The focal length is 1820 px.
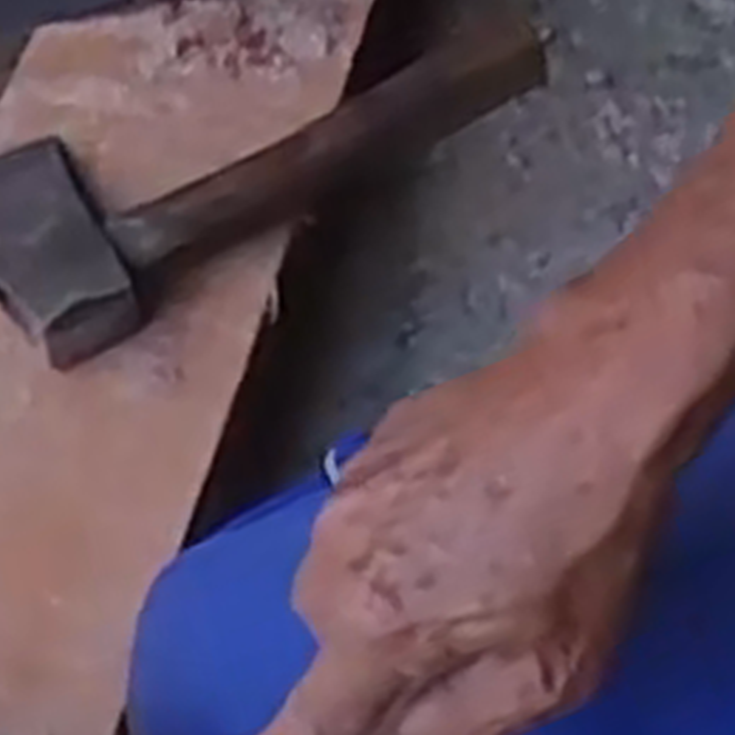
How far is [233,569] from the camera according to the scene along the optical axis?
2.219ft

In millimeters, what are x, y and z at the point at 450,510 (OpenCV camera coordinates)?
(21, 37, 475)

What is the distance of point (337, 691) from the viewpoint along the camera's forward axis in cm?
49.3

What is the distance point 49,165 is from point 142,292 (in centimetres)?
8.4

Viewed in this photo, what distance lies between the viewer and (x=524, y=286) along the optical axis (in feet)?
2.89

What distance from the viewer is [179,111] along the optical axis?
85.0cm

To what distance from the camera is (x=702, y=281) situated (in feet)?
1.51

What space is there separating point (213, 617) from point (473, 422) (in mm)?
211

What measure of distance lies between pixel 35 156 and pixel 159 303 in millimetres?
98

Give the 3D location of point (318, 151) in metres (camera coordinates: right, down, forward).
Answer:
(-0.022, -0.096, 0.808)

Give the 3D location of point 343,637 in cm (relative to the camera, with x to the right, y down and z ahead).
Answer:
(-0.7, 7.1, 48.1)

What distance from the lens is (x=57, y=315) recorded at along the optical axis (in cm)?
74.6

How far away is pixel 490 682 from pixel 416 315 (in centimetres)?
40.1

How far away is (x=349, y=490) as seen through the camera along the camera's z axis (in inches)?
19.49

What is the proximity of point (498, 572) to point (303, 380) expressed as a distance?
0.39 meters

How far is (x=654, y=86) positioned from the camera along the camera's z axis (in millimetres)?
963

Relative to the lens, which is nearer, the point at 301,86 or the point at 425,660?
the point at 425,660

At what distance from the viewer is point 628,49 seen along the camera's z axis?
977mm

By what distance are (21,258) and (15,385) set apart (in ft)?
0.18
